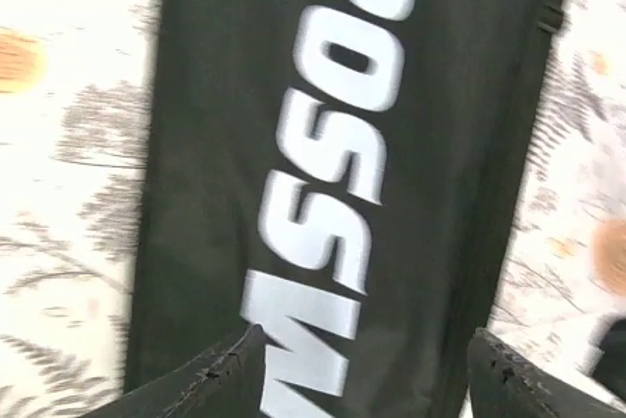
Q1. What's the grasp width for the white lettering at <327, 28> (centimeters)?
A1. I'd say 5.5 centimeters.

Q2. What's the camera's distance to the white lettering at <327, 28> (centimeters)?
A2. Around 27.2 centimeters.

